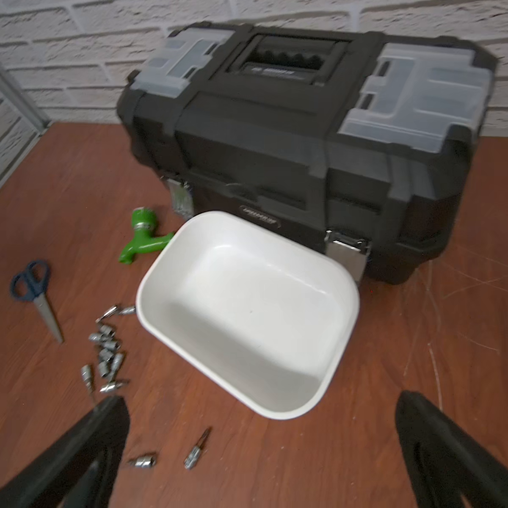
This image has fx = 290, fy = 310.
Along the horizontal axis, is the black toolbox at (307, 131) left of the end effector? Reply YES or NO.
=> NO
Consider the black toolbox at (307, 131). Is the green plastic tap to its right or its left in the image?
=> left
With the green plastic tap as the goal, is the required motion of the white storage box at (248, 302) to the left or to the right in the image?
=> left
